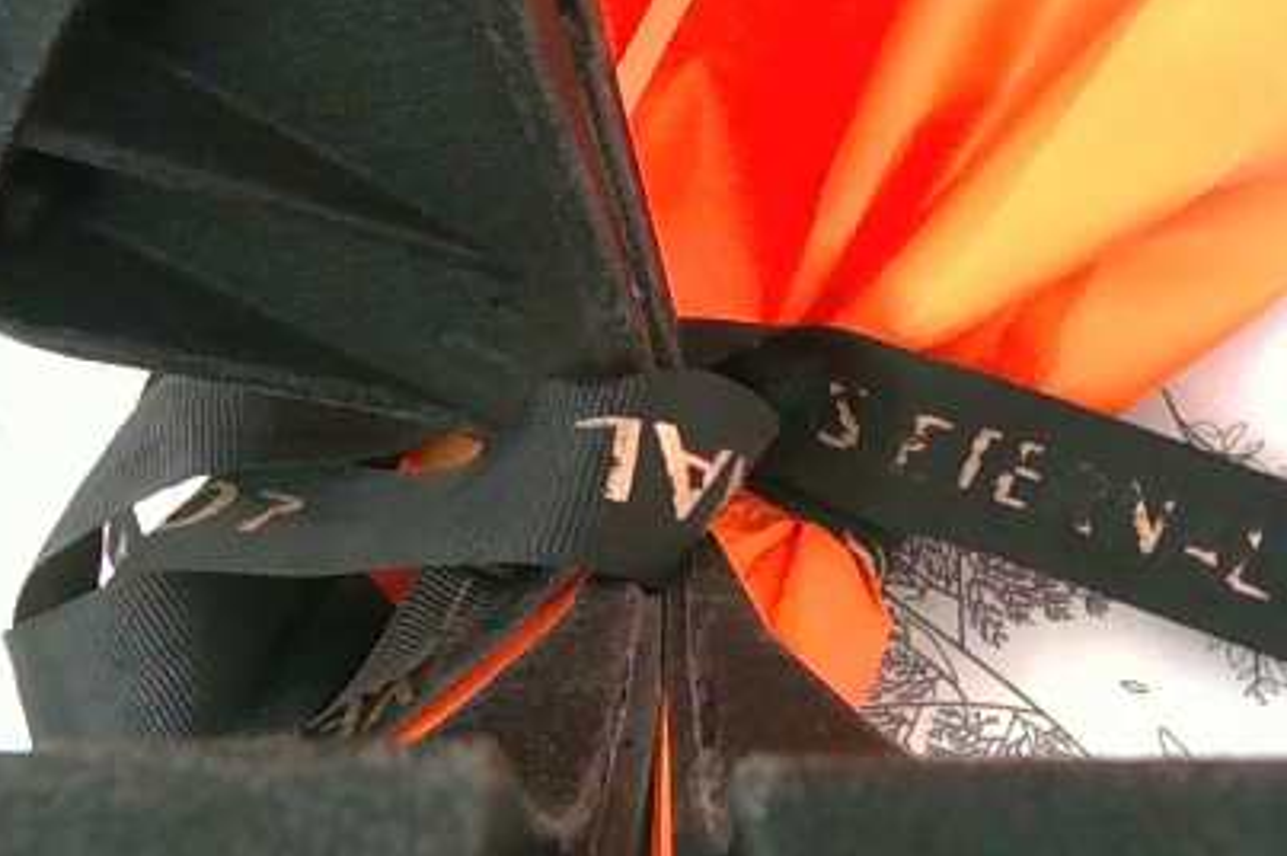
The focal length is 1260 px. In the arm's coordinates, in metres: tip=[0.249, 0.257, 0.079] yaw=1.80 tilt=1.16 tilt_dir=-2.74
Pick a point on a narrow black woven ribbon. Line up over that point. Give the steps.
Narrow black woven ribbon: pixel (234, 621)
Where the gripper would land: (668, 555)
Error right in the picture ≈ -0.050 m
Error up in the picture ≈ -0.008 m
Picture right, in the arm's axes = (cos(yaw), sin(yaw)) = (cos(1.80), sin(1.80)) = (-0.227, 0.974)
Picture up, in the arm's axes = (-sin(yaw), cos(yaw)) = (-0.974, -0.227)
Move = error right × picture right + error up × picture up = -0.050 × (-0.227, 0.974) + (-0.008) × (-0.974, -0.227) = (0.019, -0.047) m
Goal = tip + move = (0.249, 0.257) + (0.019, -0.047) = (0.268, 0.210) m
Length of the move = √(0.019² + (-0.047)²) = 0.051 m
Lined up to begin with (within 0.02 m)? 0.051 ≥ 0.02, so no
